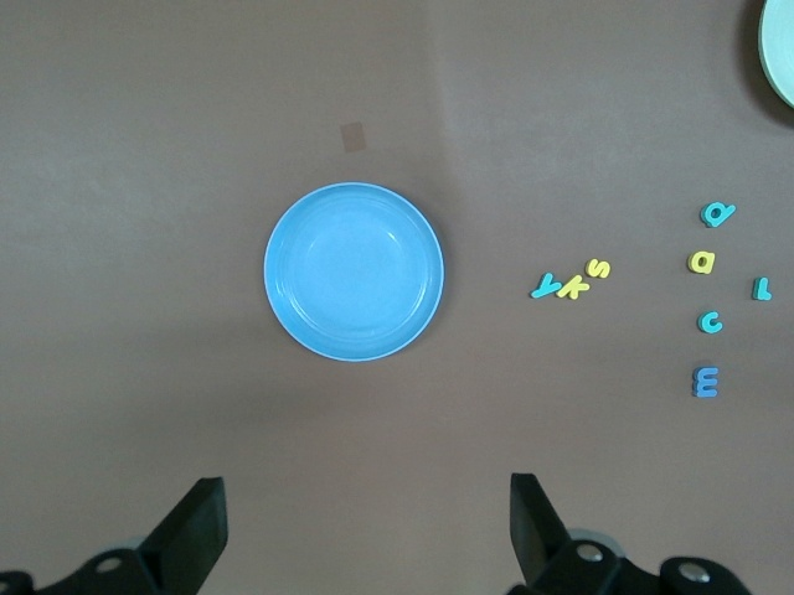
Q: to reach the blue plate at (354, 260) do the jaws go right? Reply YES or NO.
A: NO
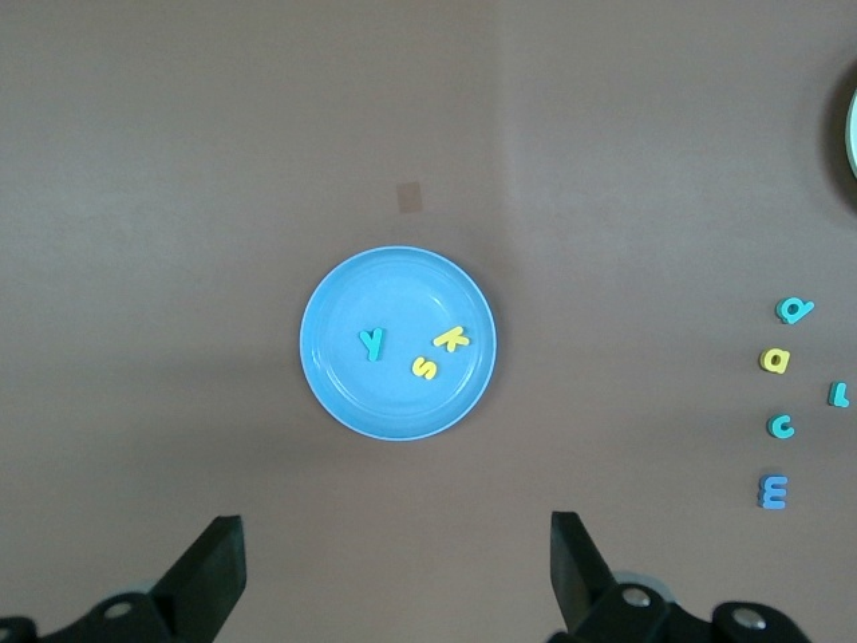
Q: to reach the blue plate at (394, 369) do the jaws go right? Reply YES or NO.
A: NO
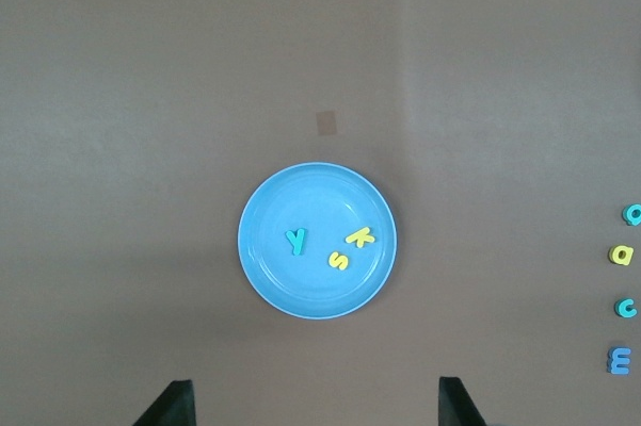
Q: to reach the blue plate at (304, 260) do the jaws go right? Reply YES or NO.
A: NO
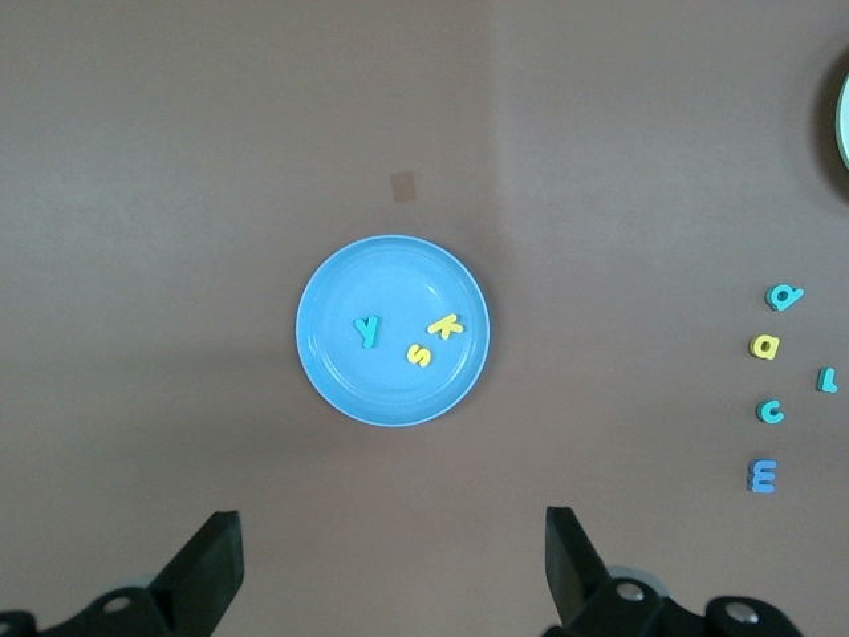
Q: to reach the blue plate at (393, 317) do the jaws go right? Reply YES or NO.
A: NO
